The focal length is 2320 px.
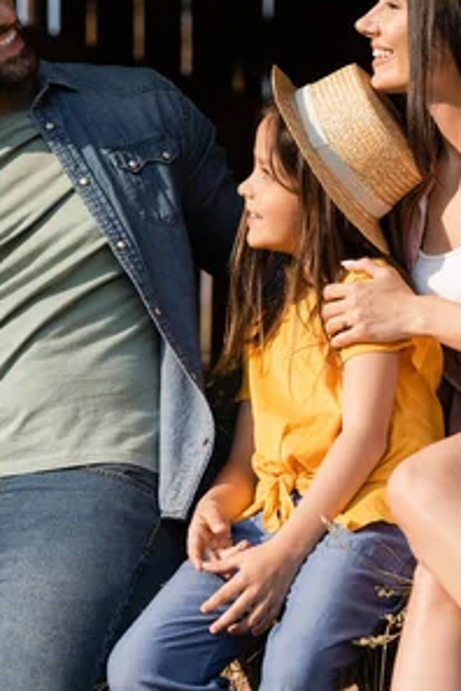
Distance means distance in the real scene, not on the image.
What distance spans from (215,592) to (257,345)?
0.54 meters

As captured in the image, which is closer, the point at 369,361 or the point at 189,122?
the point at 369,361

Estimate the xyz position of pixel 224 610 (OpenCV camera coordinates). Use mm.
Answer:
(-10, 439, 3829)

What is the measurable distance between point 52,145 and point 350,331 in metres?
0.85

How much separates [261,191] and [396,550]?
2.40 ft

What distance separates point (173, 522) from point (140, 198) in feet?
2.11

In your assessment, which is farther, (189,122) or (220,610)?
(189,122)

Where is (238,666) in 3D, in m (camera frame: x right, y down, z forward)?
(0.01, 0.56, 4.04)

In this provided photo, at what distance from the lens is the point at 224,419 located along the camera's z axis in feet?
14.7

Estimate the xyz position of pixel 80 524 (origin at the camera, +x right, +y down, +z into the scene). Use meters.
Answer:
(-0.26, 0.31, 4.06)

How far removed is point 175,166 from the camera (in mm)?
4547

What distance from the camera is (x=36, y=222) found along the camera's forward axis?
174 inches

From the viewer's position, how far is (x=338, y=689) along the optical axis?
3.87 m

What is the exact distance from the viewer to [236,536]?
403cm

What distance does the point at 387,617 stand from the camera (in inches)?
149

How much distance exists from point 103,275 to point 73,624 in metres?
0.74

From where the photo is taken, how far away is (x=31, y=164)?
14.7 feet

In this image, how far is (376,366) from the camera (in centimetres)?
392

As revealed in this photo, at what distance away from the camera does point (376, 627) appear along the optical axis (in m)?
3.80

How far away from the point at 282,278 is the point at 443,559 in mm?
833
